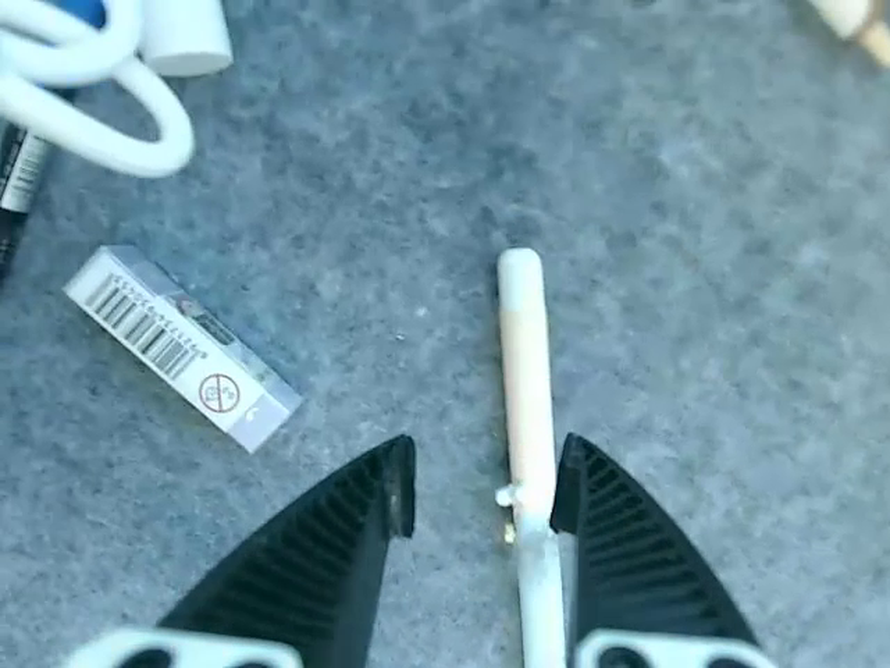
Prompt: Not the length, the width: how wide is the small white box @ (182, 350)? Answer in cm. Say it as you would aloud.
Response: two centimetres

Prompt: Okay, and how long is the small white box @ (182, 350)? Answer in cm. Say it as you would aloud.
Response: six centimetres

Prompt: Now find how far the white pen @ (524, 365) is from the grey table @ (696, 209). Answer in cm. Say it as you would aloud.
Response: six centimetres

